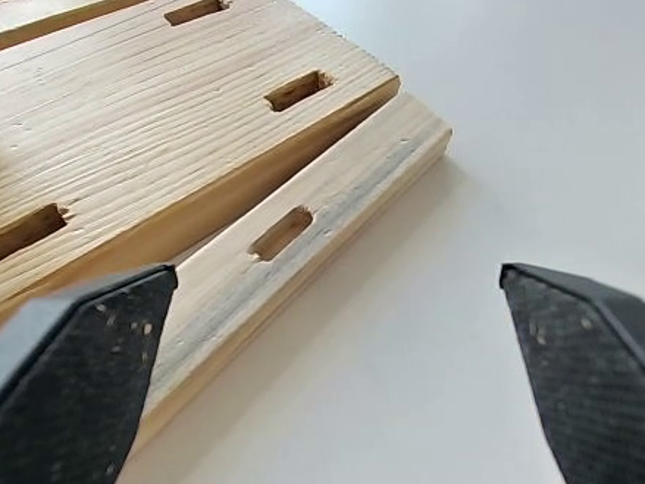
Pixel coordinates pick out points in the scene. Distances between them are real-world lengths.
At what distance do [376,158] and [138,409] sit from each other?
13.2 centimetres

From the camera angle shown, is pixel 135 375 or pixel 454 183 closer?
pixel 135 375

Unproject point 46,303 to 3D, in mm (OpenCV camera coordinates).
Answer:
(-43, 10, 72)

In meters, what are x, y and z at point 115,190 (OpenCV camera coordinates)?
(-0.072, -0.018, 0.161)

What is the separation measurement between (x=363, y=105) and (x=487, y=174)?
6.8cm

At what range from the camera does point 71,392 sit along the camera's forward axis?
2.61 inches

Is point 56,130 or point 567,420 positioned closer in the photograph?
point 567,420

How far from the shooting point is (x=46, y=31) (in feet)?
0.746

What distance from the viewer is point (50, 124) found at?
0.591 ft

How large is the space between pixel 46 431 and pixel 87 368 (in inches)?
0.42

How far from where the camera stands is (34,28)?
0.224 m

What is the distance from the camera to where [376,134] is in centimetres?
19.2

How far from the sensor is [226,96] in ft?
0.654

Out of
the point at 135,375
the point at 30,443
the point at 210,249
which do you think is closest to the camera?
the point at 30,443

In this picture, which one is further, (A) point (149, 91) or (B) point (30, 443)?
(A) point (149, 91)

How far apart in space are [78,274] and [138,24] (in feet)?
0.468

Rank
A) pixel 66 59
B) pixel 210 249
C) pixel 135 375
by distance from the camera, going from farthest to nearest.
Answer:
pixel 66 59 → pixel 210 249 → pixel 135 375

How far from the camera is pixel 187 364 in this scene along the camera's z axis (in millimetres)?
135

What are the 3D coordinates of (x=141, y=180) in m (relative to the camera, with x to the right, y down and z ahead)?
(-0.064, -0.022, 0.165)

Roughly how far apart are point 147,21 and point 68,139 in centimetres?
8.6

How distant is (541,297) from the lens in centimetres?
8.1

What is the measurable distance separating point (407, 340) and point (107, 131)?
13.9 centimetres

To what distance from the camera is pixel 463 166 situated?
0.702ft
